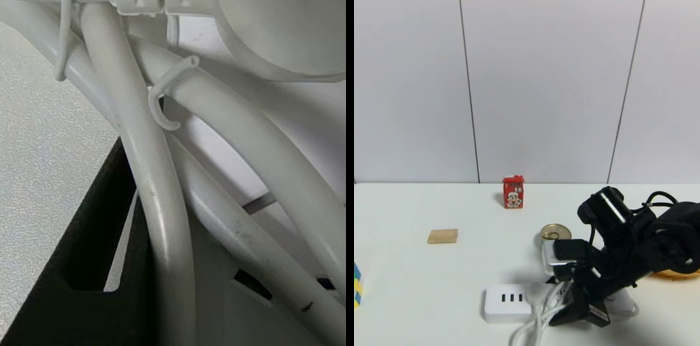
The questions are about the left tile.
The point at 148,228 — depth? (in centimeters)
9.4 cm
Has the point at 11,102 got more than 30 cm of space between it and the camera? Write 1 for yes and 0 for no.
0
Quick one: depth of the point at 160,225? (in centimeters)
9.3 cm
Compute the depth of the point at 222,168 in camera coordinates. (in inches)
4.0 in
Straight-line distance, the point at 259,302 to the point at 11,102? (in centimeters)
7.3 cm
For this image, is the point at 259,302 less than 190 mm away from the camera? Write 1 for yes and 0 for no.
1
